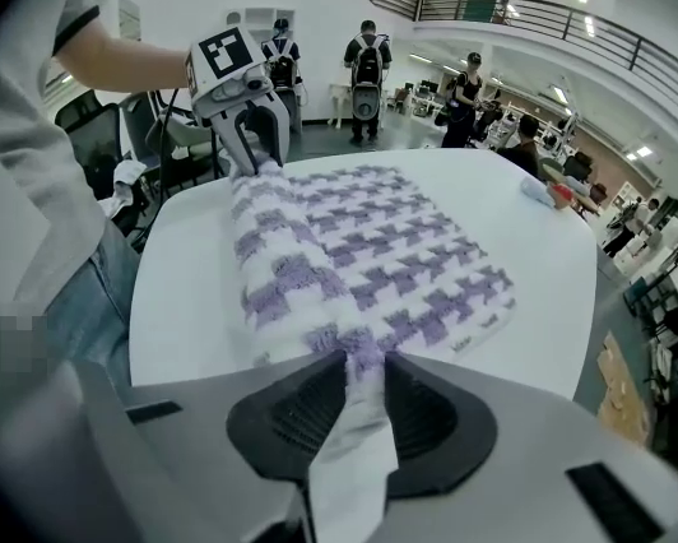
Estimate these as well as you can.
Camera-to-pixel (279, 149) range, in m? Number only.
0.236
Camera-to-pixel (347, 181) range, in m? Number only.
0.318
Camera-to-pixel (442, 216) range, in m? Number only.
0.278
Camera-to-pixel (460, 362) range, in m? Number only.
0.153
Camera-to-pixel (291, 258) range, in m? Number only.
0.139
